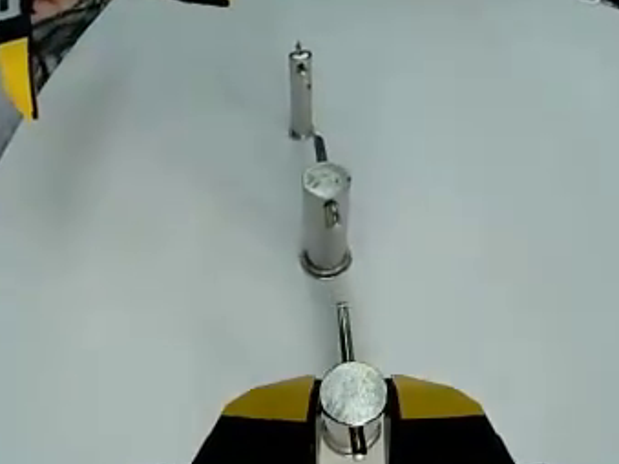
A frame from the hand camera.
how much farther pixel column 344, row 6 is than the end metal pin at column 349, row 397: 289 mm
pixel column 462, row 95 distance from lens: 288 mm
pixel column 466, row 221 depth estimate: 216 mm
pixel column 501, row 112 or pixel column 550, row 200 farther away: Pixel column 501, row 112
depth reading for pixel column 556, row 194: 227 mm
